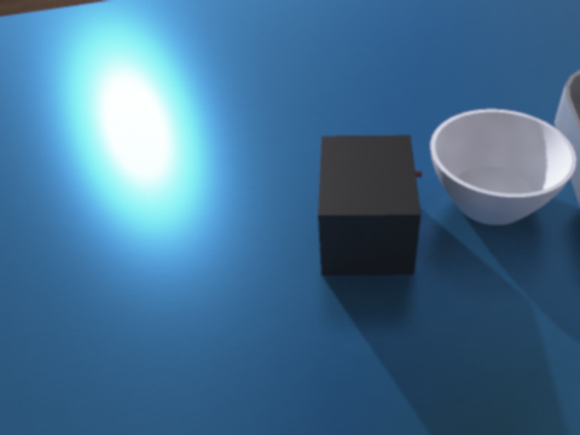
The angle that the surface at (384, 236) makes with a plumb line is 0°.
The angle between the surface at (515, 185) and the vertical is 90°.
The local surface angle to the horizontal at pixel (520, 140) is 66°.
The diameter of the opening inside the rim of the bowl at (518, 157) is 0.09 m.
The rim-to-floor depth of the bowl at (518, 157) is 0.04 m.
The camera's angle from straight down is 46°.
